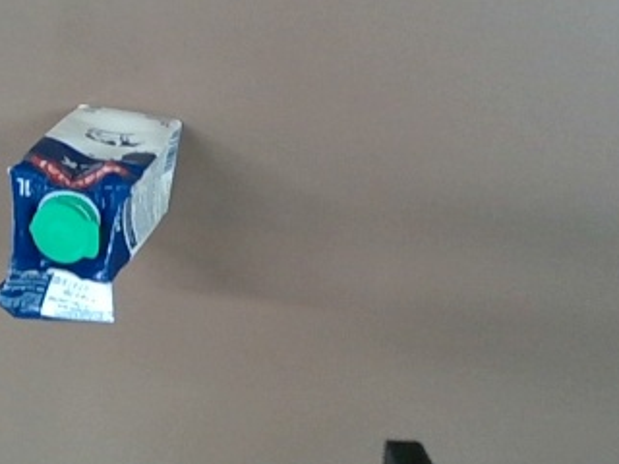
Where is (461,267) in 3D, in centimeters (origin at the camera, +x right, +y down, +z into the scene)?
(11.1, 2.6, 57.8)

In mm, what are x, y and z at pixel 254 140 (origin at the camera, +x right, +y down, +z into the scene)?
(-40, -66, 536)

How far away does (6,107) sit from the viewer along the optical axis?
0.515 meters

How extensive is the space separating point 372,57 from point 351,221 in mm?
120

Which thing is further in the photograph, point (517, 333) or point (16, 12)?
point (517, 333)

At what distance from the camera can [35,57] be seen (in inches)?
19.90

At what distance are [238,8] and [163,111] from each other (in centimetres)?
9.0

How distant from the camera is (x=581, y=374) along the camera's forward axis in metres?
0.613

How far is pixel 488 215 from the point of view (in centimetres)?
56.6

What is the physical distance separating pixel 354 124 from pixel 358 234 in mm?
83

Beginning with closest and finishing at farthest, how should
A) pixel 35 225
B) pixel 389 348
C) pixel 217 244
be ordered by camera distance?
pixel 35 225 → pixel 217 244 → pixel 389 348

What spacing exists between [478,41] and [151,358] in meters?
0.339

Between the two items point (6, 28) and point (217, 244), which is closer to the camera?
point (6, 28)

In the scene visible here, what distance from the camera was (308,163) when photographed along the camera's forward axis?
0.544 meters

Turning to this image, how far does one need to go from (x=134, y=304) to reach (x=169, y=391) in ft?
0.260

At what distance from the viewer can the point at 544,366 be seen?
0.609m

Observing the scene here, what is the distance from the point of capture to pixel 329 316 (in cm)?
58.4

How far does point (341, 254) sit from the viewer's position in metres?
0.568

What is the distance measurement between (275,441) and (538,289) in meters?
0.238

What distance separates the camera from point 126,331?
0.578m

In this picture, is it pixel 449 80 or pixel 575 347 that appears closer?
pixel 449 80

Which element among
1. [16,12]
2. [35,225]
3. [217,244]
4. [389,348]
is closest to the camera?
[35,225]

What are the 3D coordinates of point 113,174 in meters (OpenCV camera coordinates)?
(-0.099, -0.029, 0.369)
